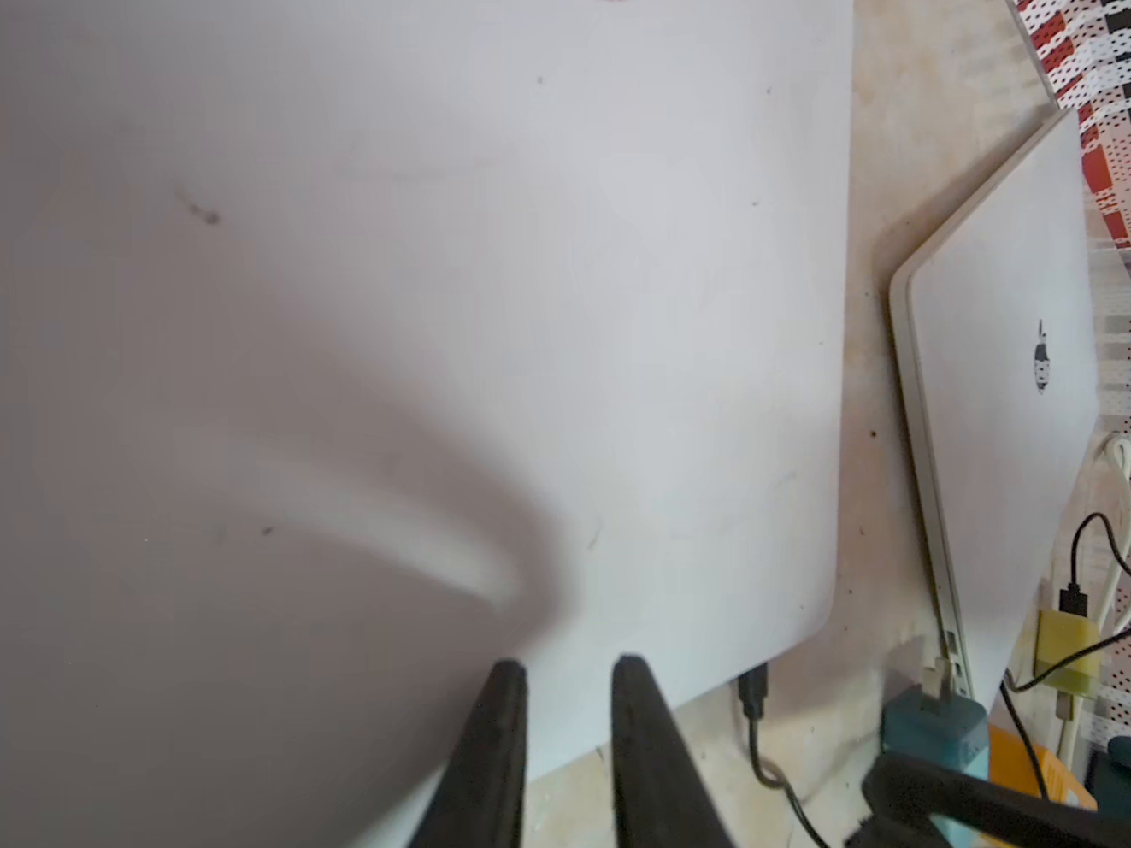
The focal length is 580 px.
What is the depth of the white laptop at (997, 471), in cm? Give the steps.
True span ≈ 22.4 cm
Edges: (988, 182), (1004, 668)
Apparent span = √((1004 - 988)² + (668 - 182)²) = 486 px
Distance = focal length × true span / apparent span = 580 × 22.4 / 486 = 26.7 cm
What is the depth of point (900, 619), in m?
0.238
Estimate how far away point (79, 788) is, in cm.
6.5
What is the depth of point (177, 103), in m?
0.069
